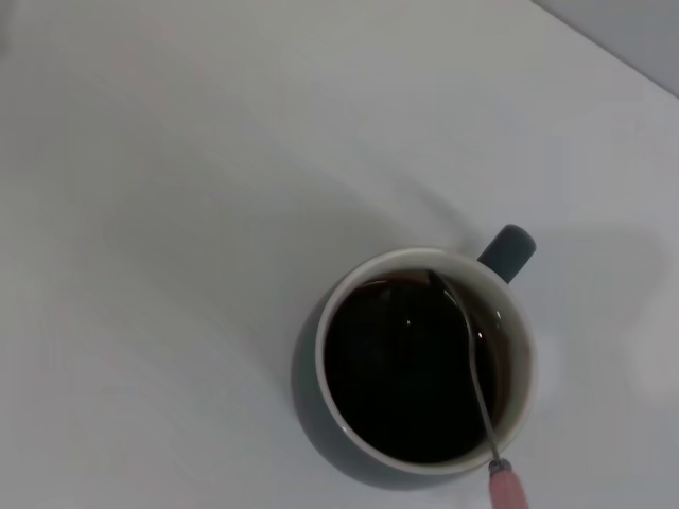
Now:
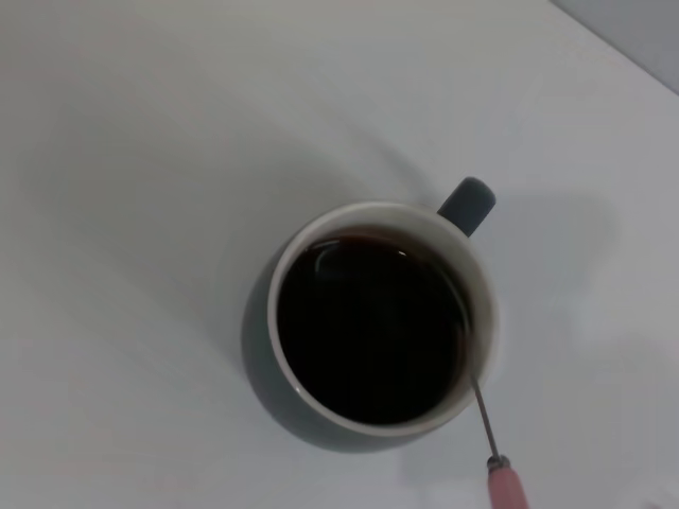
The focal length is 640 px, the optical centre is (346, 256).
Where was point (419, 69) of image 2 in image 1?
[461, 119]
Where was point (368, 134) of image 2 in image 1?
[412, 180]
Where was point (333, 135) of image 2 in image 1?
[379, 181]
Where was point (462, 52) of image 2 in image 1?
[502, 103]
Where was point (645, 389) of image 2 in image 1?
out of view
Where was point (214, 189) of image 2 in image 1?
[269, 232]
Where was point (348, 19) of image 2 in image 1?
[394, 74]
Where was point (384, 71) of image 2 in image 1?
[428, 122]
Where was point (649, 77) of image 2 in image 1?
out of view
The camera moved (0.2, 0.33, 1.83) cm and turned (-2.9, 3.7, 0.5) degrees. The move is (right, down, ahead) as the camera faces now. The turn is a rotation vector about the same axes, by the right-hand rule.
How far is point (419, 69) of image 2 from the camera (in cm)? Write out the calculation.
Match in image 1: (461, 119)
Lens distortion: small
Corrected for the turn = (461, 119) rotated by (2.9, -3.7, -0.5) degrees = (419, 85)
Shift in y = 85 − 69 = 16 px
Pixels from centre = 85 − 256 = -171 px
Depth = (focal length × move down − pixels from centre × move ahead) ÷ shift = (640 × 0.33 − (-171) × 1.83) ÷ 16 = (211.2 − (-312.93)) ÷ 16 = 524.13 ÷ 16 = 32.8 cm
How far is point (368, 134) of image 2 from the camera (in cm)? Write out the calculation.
Match in image 1: (412, 180)
Lens distortion: small
Corrected for the turn = (412, 180) rotated by (2.9, -3.7, -0.5) degrees = (370, 147)
Shift in y = 147 − 134 = 13 px
Pixels from centre = 147 − 256 = -109 px
Depth = (focal length × move down − pixels from centre × move ahead) ÷ shift = (640 × 0.33 − (-109) × 1.83) ÷ 13 = (211.2 − (-199.47)) ÷ 13 = 410.67 ÷ 13 = 31.6 cm
